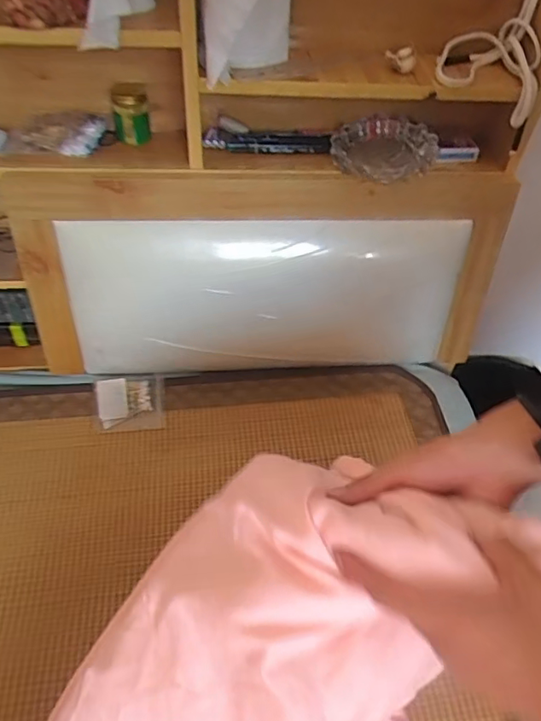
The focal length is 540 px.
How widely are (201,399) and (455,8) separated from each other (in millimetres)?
603

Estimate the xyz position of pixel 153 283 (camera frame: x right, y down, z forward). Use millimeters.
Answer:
(-154, -101, 718)

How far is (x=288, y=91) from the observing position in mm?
613

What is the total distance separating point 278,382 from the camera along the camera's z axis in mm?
830

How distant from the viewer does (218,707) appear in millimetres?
387

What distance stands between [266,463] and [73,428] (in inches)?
16.04

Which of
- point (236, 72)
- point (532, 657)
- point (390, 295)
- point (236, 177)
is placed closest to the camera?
point (532, 657)

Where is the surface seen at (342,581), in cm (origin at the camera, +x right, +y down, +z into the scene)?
(4.9, 15.1, 37.3)

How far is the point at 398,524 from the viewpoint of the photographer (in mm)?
380

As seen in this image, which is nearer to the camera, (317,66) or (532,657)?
(532,657)

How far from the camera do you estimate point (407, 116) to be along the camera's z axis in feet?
2.389

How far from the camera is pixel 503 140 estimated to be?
784 mm

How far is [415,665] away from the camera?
0.373 meters

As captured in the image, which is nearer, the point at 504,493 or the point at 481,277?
the point at 504,493

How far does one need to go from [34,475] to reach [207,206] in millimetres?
421

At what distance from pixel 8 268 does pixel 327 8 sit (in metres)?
0.511

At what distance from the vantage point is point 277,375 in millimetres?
835

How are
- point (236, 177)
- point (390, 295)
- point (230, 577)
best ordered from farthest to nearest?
point (390, 295) > point (236, 177) > point (230, 577)

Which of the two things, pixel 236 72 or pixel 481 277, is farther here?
pixel 481 277

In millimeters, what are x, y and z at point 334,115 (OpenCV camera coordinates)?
(86, -329, 728)

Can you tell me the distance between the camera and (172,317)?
74.3 centimetres

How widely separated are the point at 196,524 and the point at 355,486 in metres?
0.139

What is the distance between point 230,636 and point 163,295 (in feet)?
1.504
